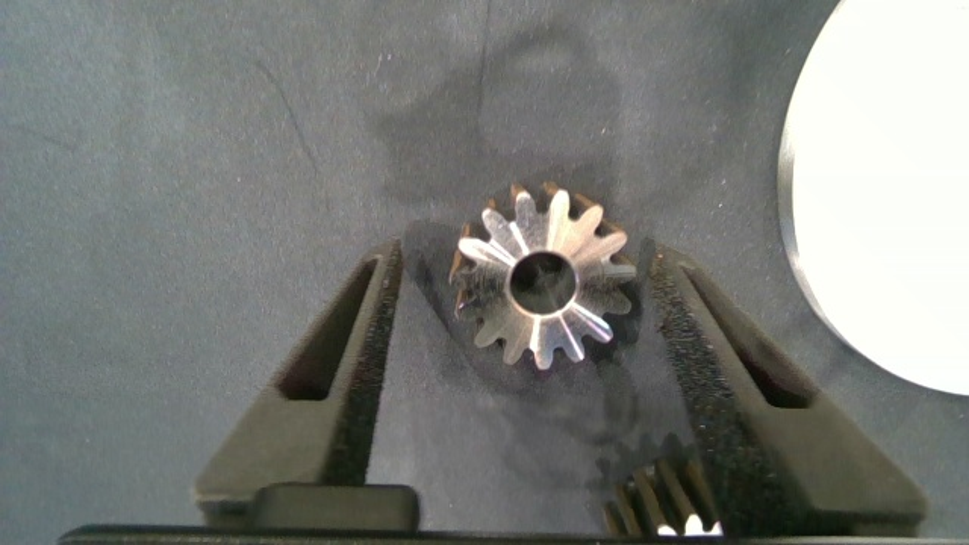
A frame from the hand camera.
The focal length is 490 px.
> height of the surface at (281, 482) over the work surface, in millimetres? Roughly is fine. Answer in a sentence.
It's 76 mm up.
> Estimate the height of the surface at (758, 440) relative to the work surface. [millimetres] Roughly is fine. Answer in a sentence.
It's 68 mm up.
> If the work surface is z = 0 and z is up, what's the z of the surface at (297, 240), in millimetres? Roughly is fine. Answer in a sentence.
Its height is 0 mm.
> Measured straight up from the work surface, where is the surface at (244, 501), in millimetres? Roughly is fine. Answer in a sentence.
It's 79 mm up.
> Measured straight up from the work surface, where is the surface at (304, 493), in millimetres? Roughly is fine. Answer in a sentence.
Its height is 79 mm.
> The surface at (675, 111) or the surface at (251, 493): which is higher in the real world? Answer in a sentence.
The surface at (251, 493) is higher.
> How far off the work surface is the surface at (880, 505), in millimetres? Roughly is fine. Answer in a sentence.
It's 78 mm up.
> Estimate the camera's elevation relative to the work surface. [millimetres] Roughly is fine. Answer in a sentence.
It's 131 mm up.
